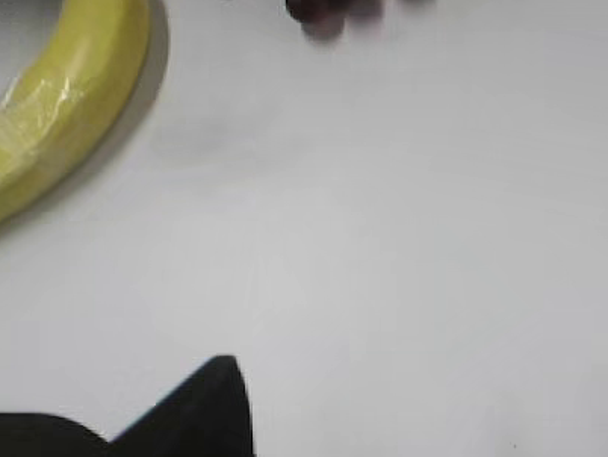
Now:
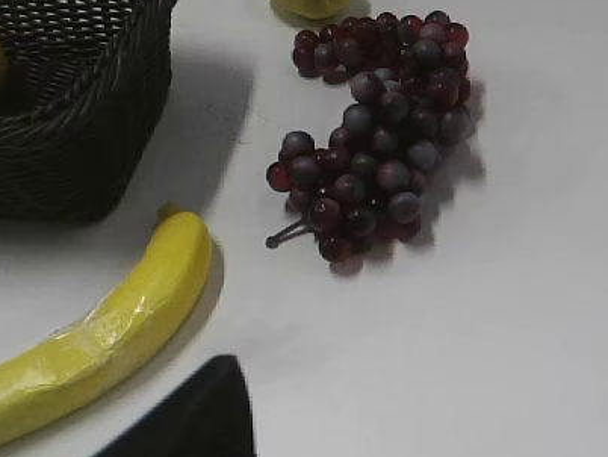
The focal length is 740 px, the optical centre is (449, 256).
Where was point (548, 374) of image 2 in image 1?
[571, 174]
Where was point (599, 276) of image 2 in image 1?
out of view
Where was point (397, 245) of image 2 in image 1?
out of view
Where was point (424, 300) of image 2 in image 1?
[423, 75]
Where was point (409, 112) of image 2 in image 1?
out of view
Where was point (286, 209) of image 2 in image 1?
out of view
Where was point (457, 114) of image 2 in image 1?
out of view
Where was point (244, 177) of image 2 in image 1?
out of view
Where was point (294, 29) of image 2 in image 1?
out of view
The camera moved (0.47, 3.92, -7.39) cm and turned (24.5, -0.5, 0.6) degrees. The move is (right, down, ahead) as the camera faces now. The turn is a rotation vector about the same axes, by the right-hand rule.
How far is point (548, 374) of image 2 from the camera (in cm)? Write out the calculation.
In image 1: (571, 174)
Lens distortion: small
Corrected for the turn = (571, 174) rotated by (-24.5, 0.5, -0.6) degrees = (584, 498)
Disparity in y = 498 - 374 = 124 px
Pixels from centre = 498 - 256 = 242 px
Depth = (focal length * move down - pixels from centre * move ahead) / disparity = (740 * 3.92 - 242 * (-7.39)) / 124 = (2900.8 - (-1788.38)) / 124 = 4689.18 / 124 = 37.8 cm
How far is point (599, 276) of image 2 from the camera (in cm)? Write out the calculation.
In image 1: out of view, so can't triangulate
Depth ~ 41.3 cm
